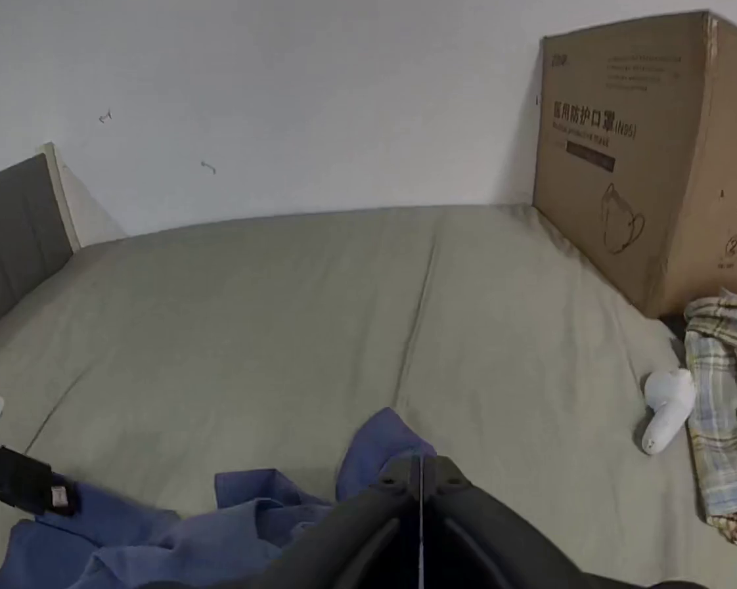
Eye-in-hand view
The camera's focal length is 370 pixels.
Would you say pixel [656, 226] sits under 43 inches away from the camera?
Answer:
yes
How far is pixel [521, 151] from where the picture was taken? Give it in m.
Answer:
0.937 metres
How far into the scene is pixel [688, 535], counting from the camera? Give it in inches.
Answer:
7.8 inches
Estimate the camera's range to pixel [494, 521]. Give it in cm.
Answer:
6.9 centimetres
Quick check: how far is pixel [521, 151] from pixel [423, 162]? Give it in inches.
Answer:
11.1 inches
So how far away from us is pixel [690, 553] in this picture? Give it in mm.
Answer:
184 millimetres
